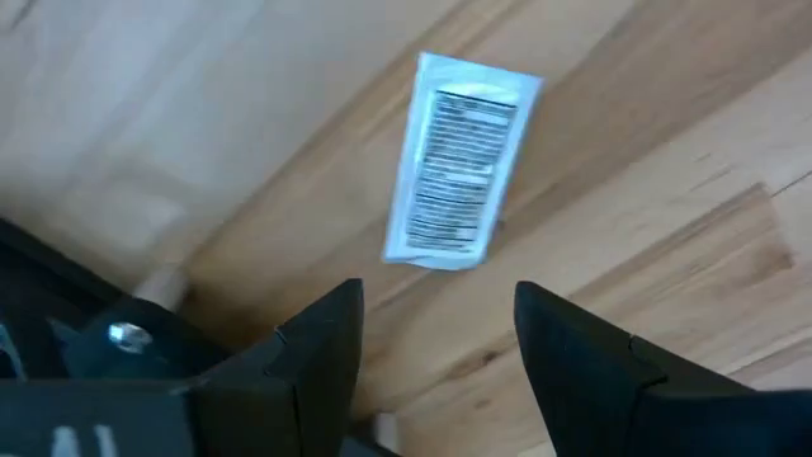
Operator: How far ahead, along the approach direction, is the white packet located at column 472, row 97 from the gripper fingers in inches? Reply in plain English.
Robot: The white packet: 0.6 inches.
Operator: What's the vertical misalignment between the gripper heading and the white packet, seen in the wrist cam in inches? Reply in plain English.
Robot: Go 2.1 inches up.
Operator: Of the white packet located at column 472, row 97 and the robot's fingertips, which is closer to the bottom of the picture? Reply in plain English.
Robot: The robot's fingertips are nearer the bottom of the picture than the white packet located at column 472, row 97.
